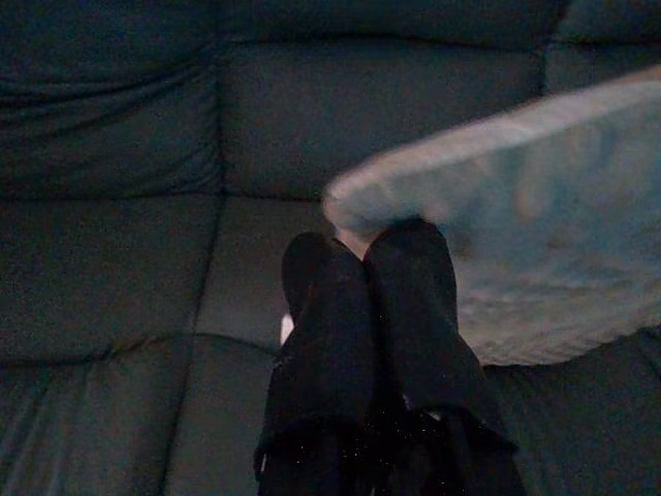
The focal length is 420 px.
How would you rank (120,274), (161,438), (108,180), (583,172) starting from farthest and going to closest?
1. (108,180)
2. (120,274)
3. (161,438)
4. (583,172)

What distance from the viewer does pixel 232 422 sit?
1.280 ft

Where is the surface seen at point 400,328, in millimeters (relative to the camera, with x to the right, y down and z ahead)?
(9, 11, 62)

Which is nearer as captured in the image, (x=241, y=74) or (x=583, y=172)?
(x=583, y=172)

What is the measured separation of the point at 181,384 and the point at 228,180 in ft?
1.168

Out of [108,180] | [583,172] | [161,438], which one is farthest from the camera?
[108,180]

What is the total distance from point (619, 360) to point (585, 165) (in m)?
0.479

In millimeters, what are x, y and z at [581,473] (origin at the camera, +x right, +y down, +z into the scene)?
(211, 192, 363)

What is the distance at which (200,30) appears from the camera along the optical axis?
0.577 metres

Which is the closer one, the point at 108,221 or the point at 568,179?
the point at 568,179

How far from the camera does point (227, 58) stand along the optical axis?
617 millimetres

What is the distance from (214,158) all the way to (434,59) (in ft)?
1.178

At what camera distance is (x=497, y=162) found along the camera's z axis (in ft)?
0.269

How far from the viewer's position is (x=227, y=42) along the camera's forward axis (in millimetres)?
608

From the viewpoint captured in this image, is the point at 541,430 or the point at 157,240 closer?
the point at 541,430

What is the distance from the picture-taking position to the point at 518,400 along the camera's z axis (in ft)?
1.343

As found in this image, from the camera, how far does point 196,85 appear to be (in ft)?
1.998

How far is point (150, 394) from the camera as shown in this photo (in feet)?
1.321

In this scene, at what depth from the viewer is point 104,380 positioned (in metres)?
0.416

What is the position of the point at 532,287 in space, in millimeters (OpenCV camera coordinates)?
(59, 11, 128)

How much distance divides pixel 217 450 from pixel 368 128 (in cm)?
46.3

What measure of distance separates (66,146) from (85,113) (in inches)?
2.14

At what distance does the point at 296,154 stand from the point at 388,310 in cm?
60.3
